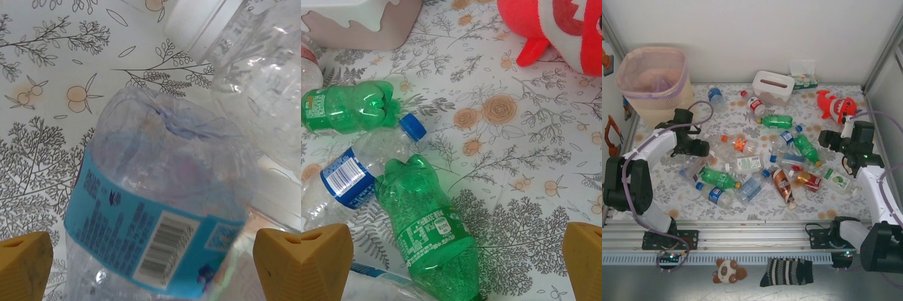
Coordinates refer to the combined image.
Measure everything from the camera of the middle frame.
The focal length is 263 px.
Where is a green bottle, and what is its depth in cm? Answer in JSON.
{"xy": [428, 232], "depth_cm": 20.8}
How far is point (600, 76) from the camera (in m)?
0.262
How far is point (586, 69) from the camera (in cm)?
25.7
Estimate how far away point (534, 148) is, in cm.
27.5
